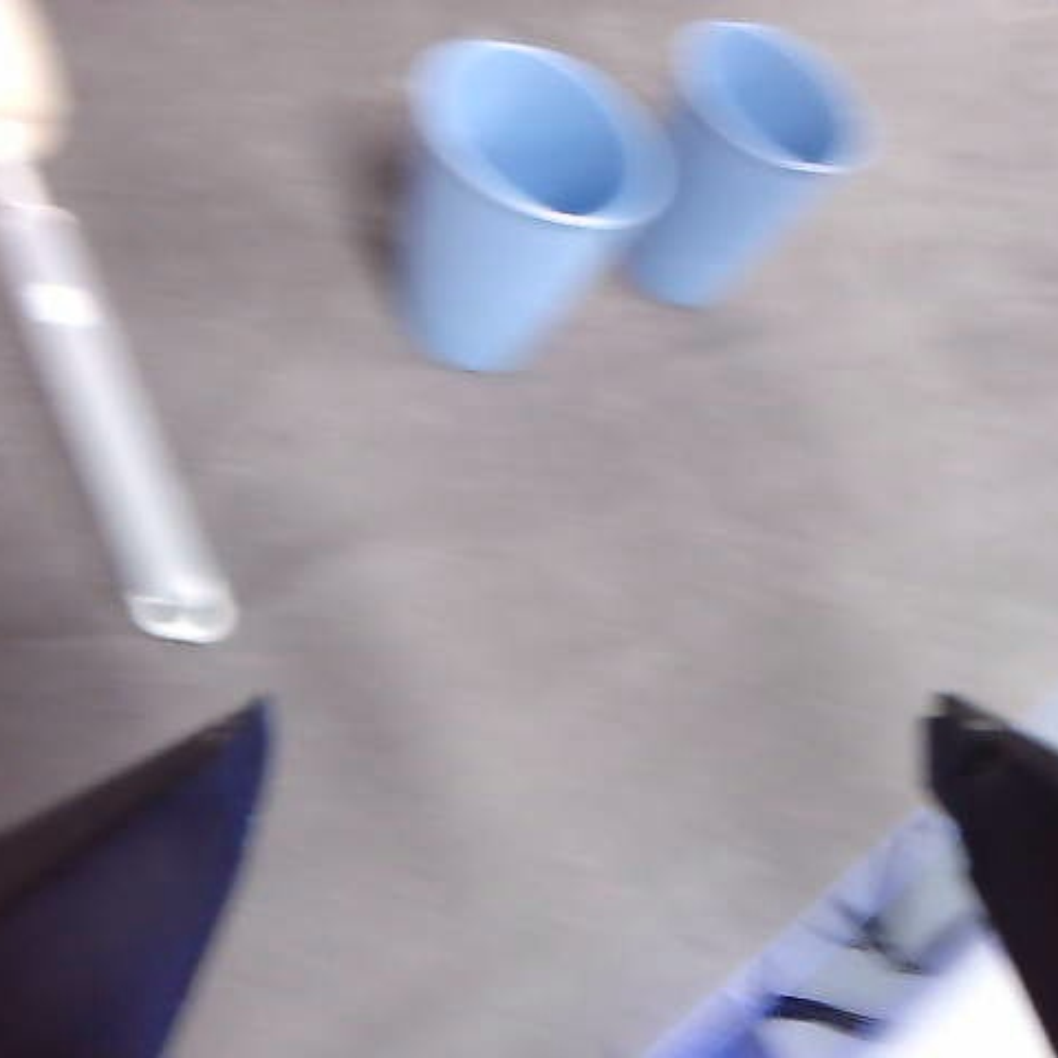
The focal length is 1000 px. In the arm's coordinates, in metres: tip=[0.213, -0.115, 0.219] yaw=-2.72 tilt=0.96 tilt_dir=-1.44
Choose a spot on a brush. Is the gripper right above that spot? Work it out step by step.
Brush: pixel (91, 397)
Spot straight below the gripper: (342, 962)
Error right in the image ≈ -0.108 m
Error up in the image ≈ 0.172 m
Image right, in the arm's axes = (cos(yaw), sin(yaw)) = (cos(-2.72), sin(-2.72)) = (-0.912, -0.409)
Image up, in the arm's axes = (-sin(yaw), cos(yaw)) = (0.409, -0.912)
Move = error right * image right + error up * image up = -0.108 * (-0.912, -0.409) + 0.172 * (0.409, -0.912) = (0.169, -0.113) m
Target = tip + move = (0.213, -0.115) + (0.169, -0.113) = (0.382, -0.228) m
Length of the move = sqrt(0.169^2 + (-0.113)^2) = 0.203 m
Lined up (within 0.02 m)? 0.203 >= 0.02, so no
